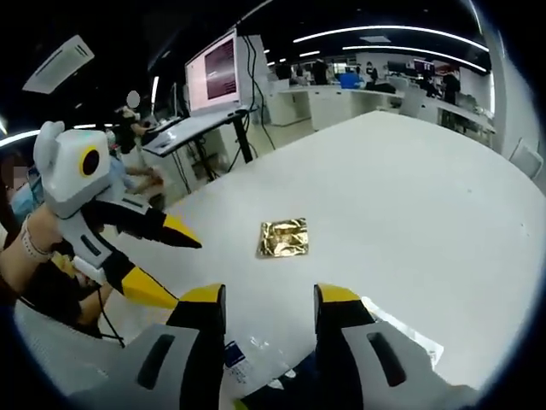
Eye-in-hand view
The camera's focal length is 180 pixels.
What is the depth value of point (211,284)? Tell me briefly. Point (211,284) has a depth from the camera of 19.8cm.
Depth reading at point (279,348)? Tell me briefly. From the lens, point (279,348) is about 12.6cm away.
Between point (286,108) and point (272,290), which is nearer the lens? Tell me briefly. Of point (272,290) and point (286,108), the lower depth value goes to point (272,290).
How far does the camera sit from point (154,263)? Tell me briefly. The camera sees point (154,263) at a depth of 24.1cm.
